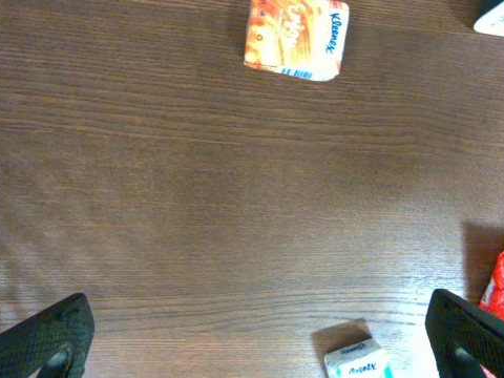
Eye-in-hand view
1. So if I just push forward from here, do I pass within 5.1cm of the orange pack seen at (297, 27)?
Options: No | Yes
No
2. how far do I still have to push forward to be even with the orange pack seen at (297, 27)
Options: 38.1cm | 6.3cm | 11.5cm | 20.9cm
20.9cm
